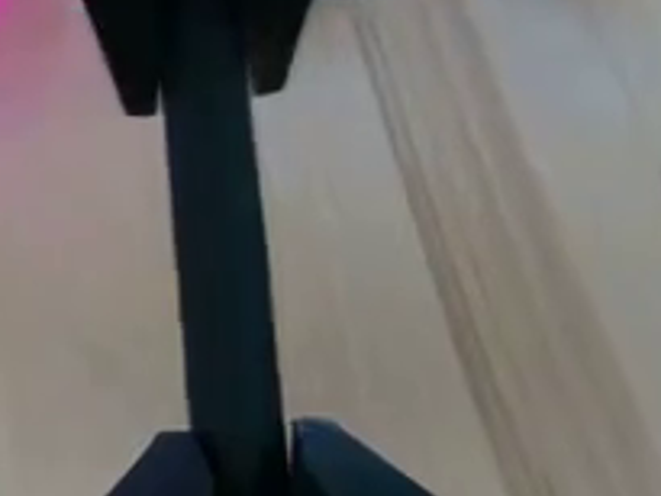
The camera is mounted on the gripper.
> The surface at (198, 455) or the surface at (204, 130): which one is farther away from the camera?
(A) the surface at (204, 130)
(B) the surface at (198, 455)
A
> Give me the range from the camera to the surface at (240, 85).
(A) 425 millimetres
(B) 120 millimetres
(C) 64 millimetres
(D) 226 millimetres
B
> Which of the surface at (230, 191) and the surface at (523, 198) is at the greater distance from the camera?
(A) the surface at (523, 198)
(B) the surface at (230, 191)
A
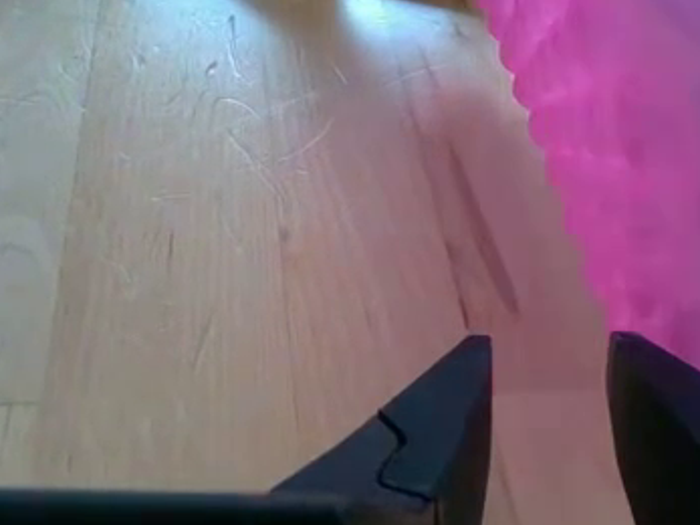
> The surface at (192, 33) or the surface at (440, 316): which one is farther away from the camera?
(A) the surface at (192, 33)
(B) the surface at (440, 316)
A
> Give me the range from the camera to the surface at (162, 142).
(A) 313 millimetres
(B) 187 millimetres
B
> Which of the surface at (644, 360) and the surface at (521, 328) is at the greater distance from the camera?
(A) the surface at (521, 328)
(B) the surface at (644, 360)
A
